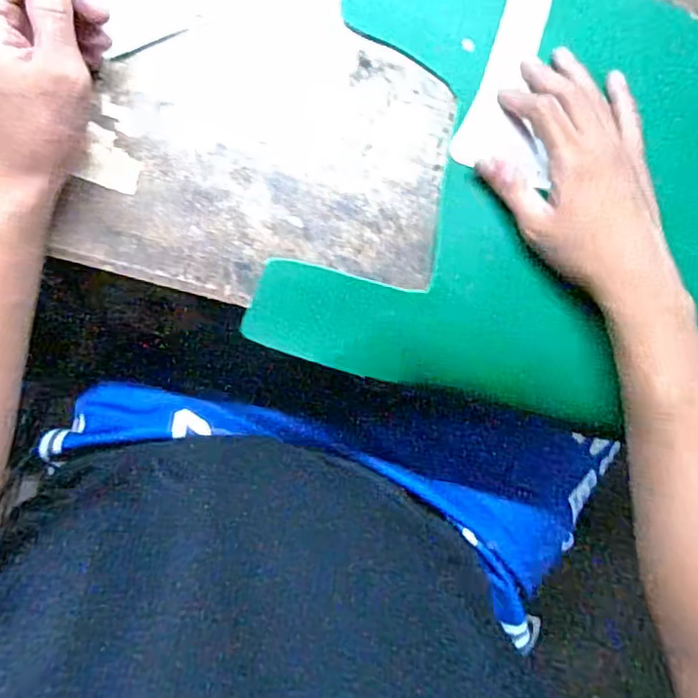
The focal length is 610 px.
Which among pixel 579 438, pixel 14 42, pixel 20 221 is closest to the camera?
pixel 14 42

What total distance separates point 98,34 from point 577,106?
299mm

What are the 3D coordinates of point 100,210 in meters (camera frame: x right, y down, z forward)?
(-0.161, -0.091, 0.385)

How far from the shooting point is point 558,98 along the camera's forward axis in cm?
37.8

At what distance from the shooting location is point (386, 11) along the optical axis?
1.287 feet

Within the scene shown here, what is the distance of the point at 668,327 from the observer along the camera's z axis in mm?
377

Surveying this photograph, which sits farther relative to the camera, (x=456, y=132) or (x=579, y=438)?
(x=579, y=438)

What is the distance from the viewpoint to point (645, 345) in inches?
15.01

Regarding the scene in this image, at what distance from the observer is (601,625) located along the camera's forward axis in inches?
23.61

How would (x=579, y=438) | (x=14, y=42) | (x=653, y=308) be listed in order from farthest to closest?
(x=579, y=438)
(x=653, y=308)
(x=14, y=42)

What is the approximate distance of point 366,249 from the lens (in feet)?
1.333

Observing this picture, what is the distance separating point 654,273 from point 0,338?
393 mm

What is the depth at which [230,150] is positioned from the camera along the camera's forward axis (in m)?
0.389

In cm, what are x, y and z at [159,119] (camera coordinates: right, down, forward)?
(-12.6, -15.3, 38.6)

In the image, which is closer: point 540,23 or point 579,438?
point 540,23

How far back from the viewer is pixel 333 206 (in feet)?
1.317

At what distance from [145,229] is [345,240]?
0.426ft

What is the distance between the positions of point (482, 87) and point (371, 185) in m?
0.104

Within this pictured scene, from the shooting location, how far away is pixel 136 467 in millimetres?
513

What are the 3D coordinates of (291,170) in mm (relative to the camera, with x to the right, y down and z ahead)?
(-38, -120, 394)

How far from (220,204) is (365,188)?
0.320ft

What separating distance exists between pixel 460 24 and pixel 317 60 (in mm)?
103
